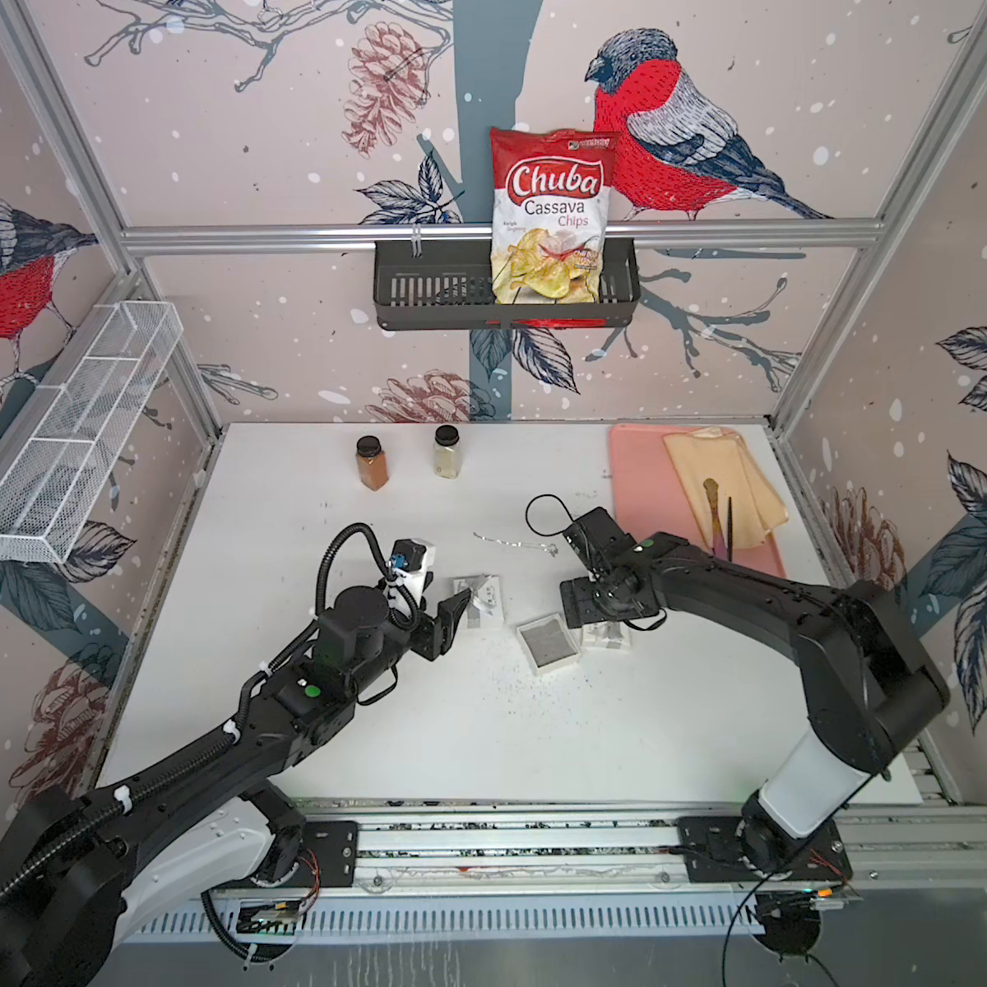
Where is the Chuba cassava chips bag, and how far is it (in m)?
(551, 191), 0.845 m
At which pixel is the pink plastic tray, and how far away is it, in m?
(654, 491), 1.108 m
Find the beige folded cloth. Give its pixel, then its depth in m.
(705, 453), 1.163 m
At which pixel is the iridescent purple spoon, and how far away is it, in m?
(711, 485), 1.112 m
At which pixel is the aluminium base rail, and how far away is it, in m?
(979, 850), 0.759 m
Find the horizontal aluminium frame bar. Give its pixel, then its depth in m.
(783, 234), 0.935 m
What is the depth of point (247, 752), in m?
0.528
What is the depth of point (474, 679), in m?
0.896
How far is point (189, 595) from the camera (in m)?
1.017
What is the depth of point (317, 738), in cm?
59.1
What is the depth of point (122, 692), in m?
0.934
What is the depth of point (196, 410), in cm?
120.3
